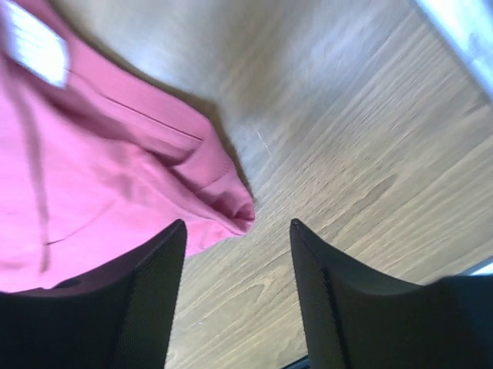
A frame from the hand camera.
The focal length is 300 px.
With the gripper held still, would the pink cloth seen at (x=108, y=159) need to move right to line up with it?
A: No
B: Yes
B

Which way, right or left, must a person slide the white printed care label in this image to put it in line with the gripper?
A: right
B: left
A

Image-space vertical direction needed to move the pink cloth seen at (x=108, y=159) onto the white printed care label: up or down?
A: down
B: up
B

